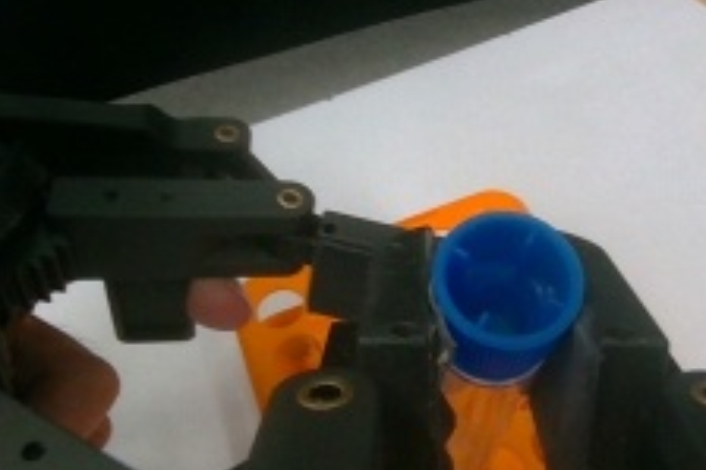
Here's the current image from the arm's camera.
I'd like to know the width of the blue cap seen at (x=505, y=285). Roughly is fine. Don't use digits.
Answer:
two centimetres
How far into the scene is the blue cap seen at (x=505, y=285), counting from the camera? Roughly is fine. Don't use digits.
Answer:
nine centimetres
